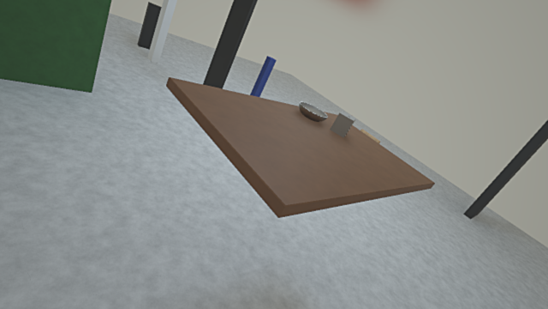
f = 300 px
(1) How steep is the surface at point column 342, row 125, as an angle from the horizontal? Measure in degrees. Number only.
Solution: 90
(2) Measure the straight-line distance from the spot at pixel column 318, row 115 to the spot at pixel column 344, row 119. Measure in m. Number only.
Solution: 0.099
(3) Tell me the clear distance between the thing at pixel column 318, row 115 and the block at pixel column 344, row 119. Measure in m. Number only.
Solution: 0.032
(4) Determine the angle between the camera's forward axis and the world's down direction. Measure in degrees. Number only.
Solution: 68
